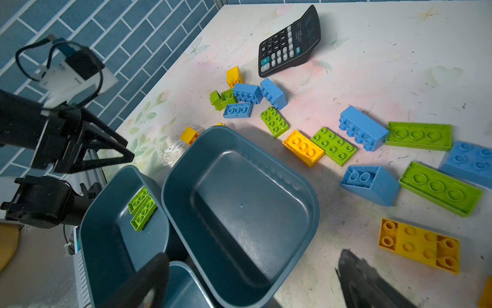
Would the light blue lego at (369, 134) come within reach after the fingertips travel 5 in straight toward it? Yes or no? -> no
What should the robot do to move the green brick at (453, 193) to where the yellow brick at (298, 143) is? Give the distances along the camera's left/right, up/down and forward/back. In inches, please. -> 5.8 in left, 2.4 in up, 3.9 in forward
